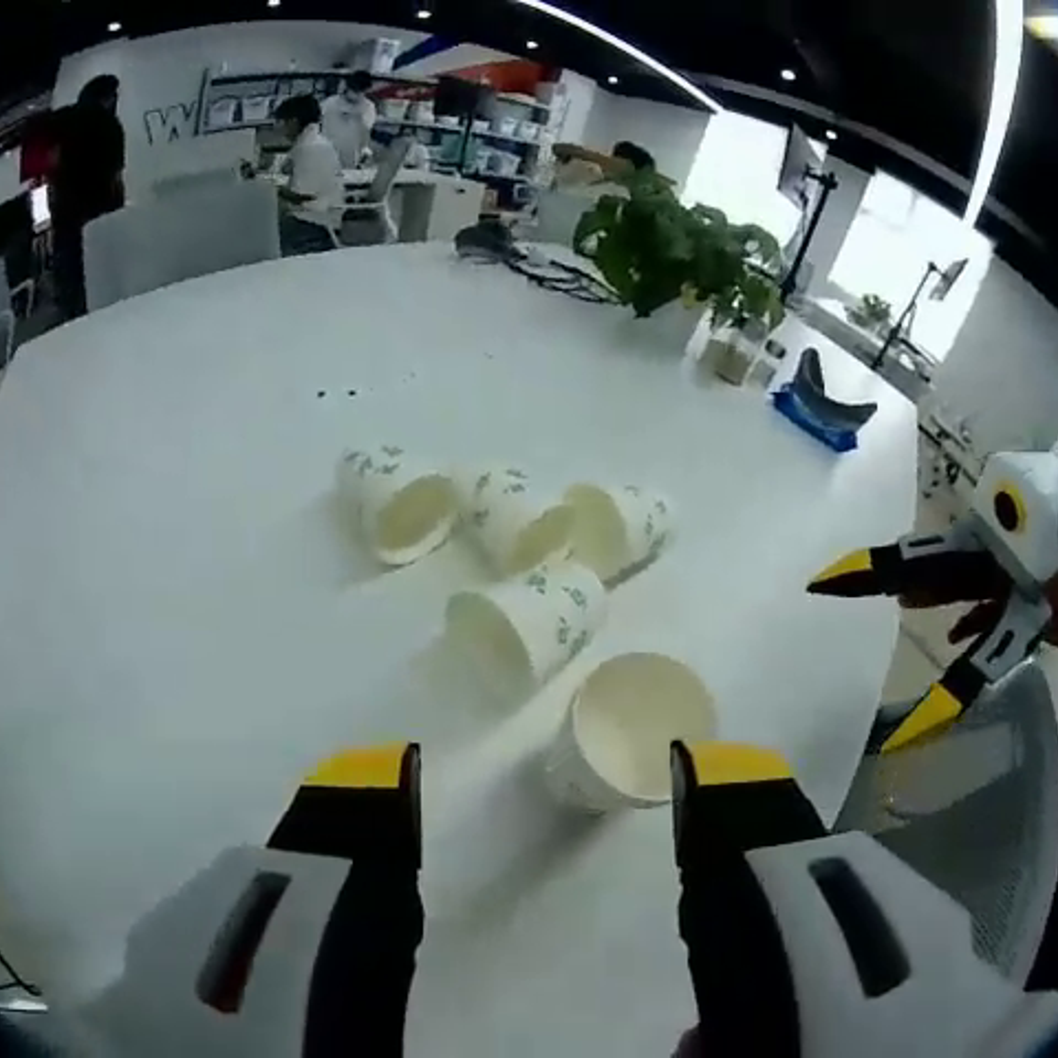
To widen the gap between the white paper cup at (x=516, y=629) and the potted plant at (x=677, y=258), which way in the picture should the white paper cup at (x=516, y=629) be slid, right or left? left
In a depth map from this camera where larger values mean farther, would the potted plant at (x=677, y=258) have a smaller value than the white paper cup at (x=516, y=629)? no
If the white paper cup at (x=516, y=629) is nudged a bit to the left in the camera view, does the horizontal gap between it and the potted plant at (x=677, y=258) shrink? no
A robot must accept the correct claim about distance to the camera. Which does it accept: the white paper cup at (x=516, y=629) is nearer or the potted plant at (x=677, y=258) is nearer? the white paper cup is nearer
